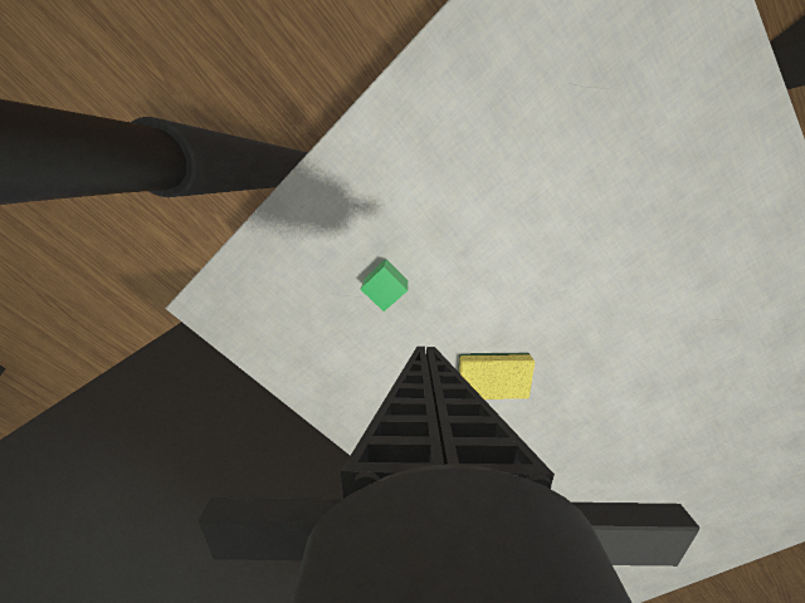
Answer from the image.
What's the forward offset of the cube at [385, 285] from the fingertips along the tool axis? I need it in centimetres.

26.3 centimetres.

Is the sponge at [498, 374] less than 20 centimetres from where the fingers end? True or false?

False.

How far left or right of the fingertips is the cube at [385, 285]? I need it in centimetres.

3.5 centimetres to the left.

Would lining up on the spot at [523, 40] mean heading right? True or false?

True.

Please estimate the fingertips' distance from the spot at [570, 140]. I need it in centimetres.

38.1 centimetres.

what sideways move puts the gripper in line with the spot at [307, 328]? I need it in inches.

6.3 inches to the left.

